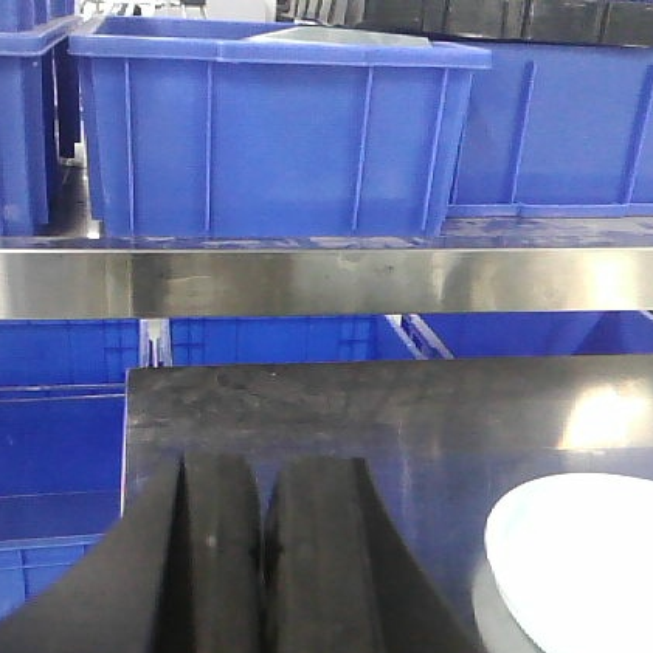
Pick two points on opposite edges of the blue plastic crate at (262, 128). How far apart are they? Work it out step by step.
Real size ≈ 32.1 cm
Opposite edges: (85, 125), (459, 133)
Apparent size = √((459 - 85)² + (133 - 125)²) = 374 px
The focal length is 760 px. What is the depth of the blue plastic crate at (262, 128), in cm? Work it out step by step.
Distance = focal length · real size / apparent size = 760 · 32.1 / 374 = 65.2 cm
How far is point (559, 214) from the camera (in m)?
0.799
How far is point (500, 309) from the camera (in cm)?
66.6
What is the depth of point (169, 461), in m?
0.517
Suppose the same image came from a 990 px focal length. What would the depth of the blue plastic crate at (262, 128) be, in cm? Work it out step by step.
Distance = focal length · real size / apparent size = 990 · 32.1 / 374 = 85.0 cm
